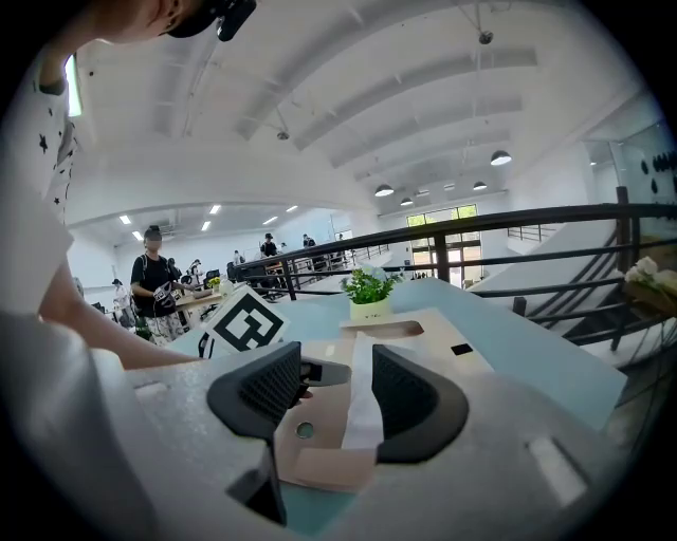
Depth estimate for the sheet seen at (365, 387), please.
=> 23.0 cm
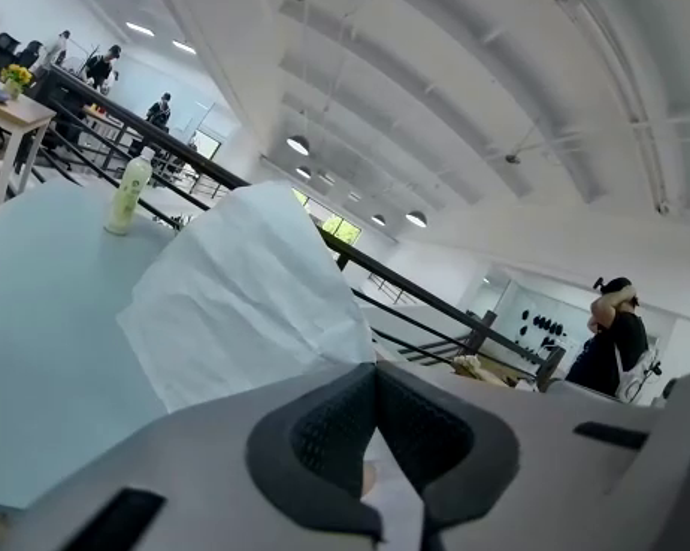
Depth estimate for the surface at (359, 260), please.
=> 134.8 cm
